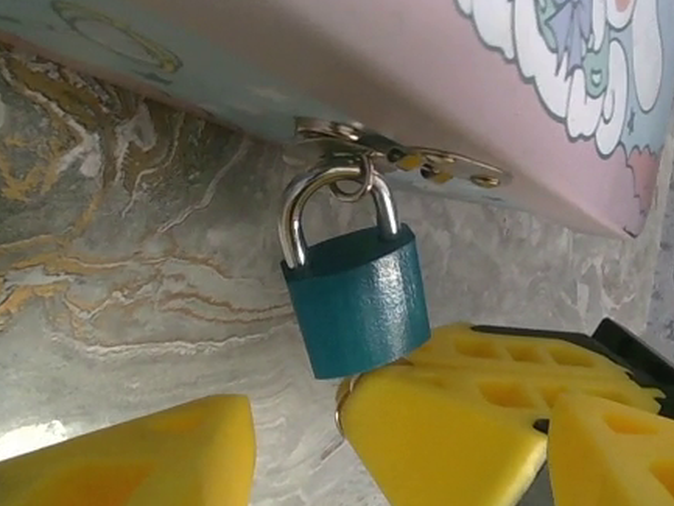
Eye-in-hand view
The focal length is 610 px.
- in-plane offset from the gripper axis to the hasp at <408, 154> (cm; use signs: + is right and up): (0.2, 3.3)
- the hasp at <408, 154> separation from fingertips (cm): 4.3
